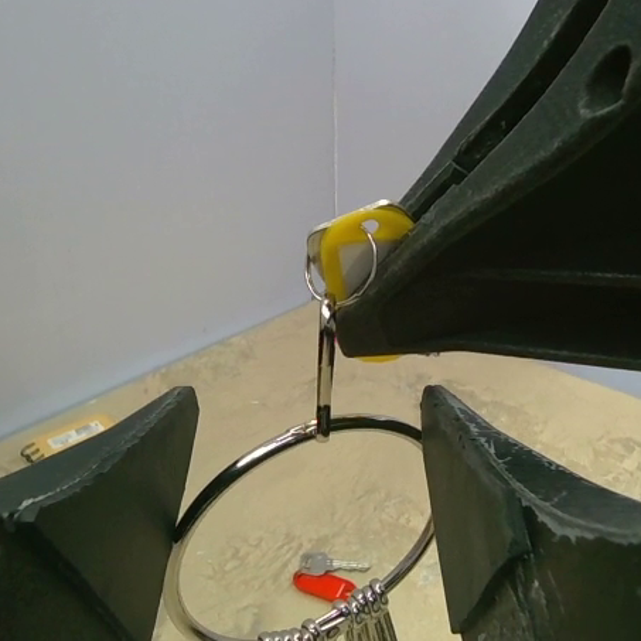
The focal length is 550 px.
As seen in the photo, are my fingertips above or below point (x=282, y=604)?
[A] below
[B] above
B
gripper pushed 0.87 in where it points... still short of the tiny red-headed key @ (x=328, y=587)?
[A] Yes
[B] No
A
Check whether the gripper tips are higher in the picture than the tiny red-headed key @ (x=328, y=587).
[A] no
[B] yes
B
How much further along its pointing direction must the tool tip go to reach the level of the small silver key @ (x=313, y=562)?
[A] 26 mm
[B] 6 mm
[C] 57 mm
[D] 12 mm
C
